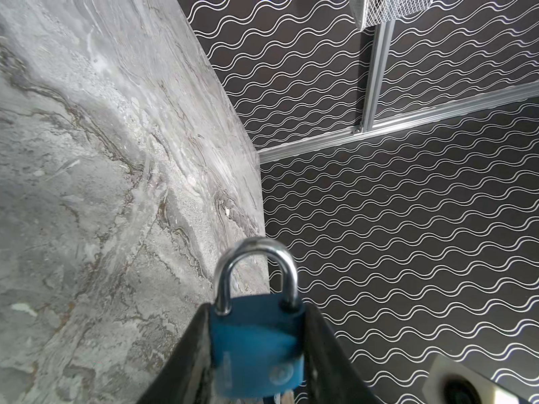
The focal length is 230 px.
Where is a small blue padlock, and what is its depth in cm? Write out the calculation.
Location: (256, 331)
Edge pixels: (209, 317), (304, 317)
Span in pixels = 304 - 209 = 95 px
Physical span ~ 3.5 cm
Depth = focal length * physical span / span in pixels = 230 * 3.5 / 95 = 8.5 cm
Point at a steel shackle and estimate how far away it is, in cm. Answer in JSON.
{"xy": [251, 246], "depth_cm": 8.1}
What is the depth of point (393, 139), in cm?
77.6
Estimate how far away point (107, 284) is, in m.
0.18
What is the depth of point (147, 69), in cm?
28.6
